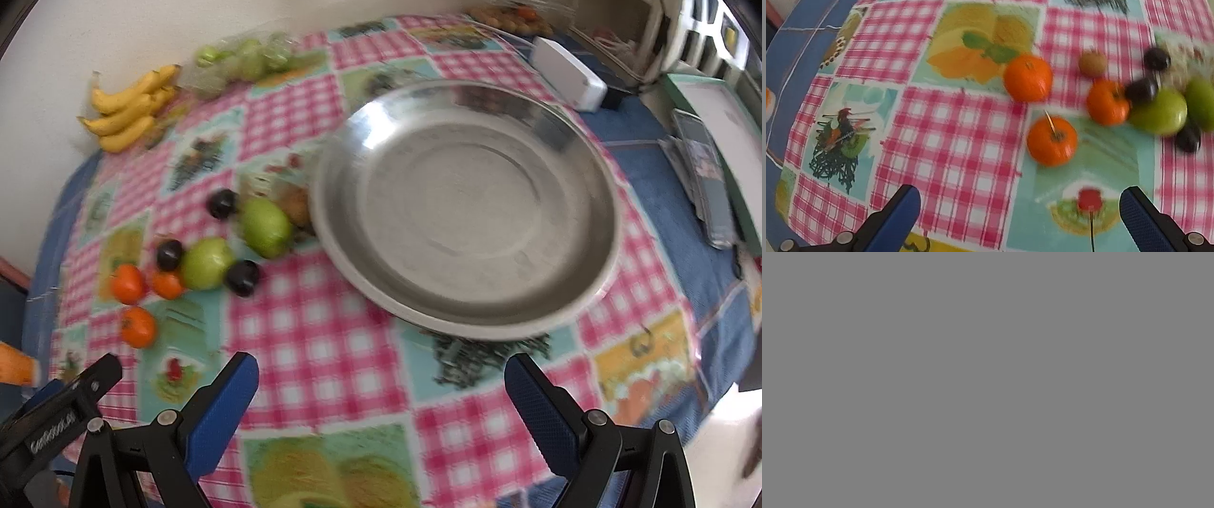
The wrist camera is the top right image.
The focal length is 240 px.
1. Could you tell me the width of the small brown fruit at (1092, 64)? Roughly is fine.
3 cm.
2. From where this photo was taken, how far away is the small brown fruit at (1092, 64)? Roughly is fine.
20 cm.
